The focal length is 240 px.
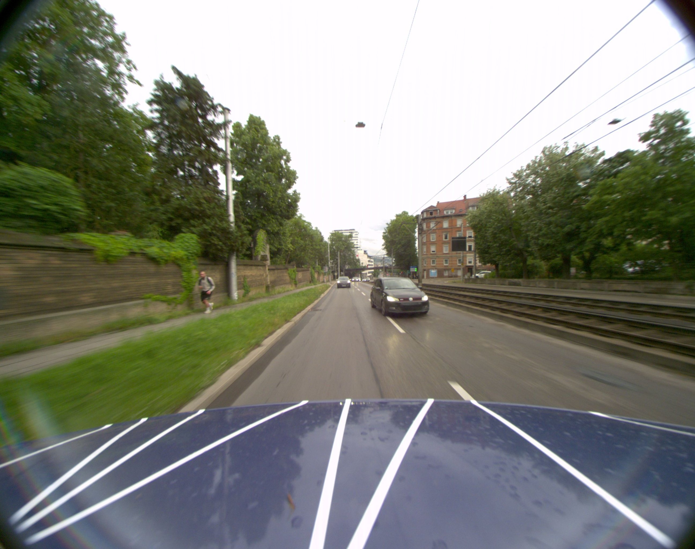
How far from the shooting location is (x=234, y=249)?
11906 millimetres

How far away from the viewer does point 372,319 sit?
8754 mm

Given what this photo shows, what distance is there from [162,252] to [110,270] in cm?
193

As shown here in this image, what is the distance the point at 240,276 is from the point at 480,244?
34.9m

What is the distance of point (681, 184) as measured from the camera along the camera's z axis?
14.6 metres

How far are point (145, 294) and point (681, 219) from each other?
27.5 m

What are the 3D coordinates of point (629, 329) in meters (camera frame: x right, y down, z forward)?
(7.00, 1.30, 6.10)

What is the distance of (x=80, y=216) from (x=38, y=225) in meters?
0.84

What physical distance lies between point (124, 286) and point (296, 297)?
760cm

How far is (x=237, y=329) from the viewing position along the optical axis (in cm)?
666

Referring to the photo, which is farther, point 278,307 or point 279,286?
point 279,286

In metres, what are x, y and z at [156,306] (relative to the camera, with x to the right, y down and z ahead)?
(-6.78, 1.05, 8.62)

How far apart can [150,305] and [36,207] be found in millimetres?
3934

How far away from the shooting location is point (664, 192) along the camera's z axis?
52.6 ft

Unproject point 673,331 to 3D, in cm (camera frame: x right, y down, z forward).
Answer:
(715, 120, 538)

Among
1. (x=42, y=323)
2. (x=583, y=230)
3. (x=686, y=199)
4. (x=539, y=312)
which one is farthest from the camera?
(x=583, y=230)

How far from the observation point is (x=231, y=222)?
1310cm

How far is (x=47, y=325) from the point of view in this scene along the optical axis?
5.58m

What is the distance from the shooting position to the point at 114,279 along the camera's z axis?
719 cm

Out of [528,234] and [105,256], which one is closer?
[105,256]

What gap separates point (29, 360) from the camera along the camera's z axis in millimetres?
4810

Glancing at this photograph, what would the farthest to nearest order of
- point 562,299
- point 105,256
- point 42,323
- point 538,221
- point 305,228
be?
point 305,228 > point 538,221 > point 562,299 > point 105,256 > point 42,323
